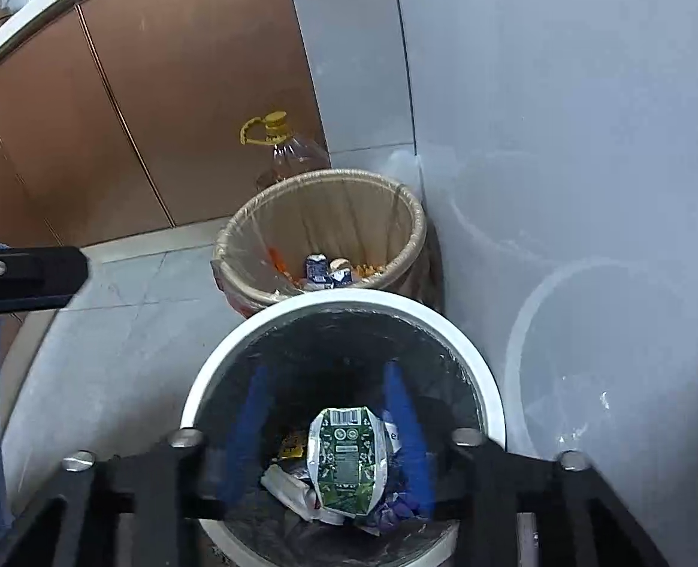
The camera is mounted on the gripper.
Q1. How far off is the spot at 283,392 from whoever took this picture? Use centimetres.
A1. 36.3 cm

Q2. Locate the green carton and estimate the distance from the camera (centimetres). If something is missing from the image, reply "NOT_FOUND".
A2. 347,457, 34.6 cm

Q3. Depth comparison between the spot at 372,136 and the spot at 279,563: which is farther?
A3. the spot at 372,136

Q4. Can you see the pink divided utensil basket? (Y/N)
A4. N

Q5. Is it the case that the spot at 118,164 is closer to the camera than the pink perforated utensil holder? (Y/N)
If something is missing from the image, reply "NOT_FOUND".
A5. NOT_FOUND

